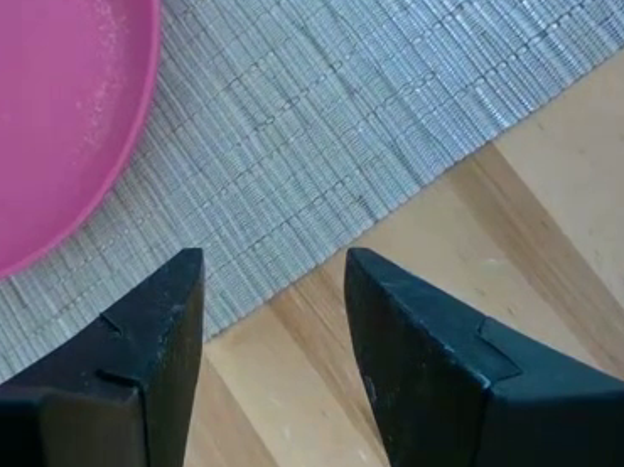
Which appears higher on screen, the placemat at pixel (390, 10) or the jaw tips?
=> The placemat at pixel (390, 10) is higher in the camera image.
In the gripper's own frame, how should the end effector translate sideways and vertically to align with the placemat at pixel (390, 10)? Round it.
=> Shift 2 inches to the right and 2 inches up.
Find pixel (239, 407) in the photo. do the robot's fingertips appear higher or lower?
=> In the photo, the robot's fingertips appear higher than pixel (239, 407).
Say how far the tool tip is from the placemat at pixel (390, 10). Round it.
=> That's about 5 inches.
